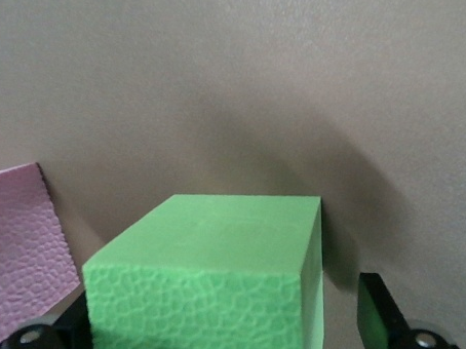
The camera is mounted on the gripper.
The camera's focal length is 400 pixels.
<question>Checking alignment with the pale pink block seen at (4, 266): does the arm go left or right?</question>
<answer>left</answer>
<question>Is the green block seen at (205, 294) left or right of the gripper, and by how much? (in mm) Count right as positive.</question>
<answer>-5</answer>
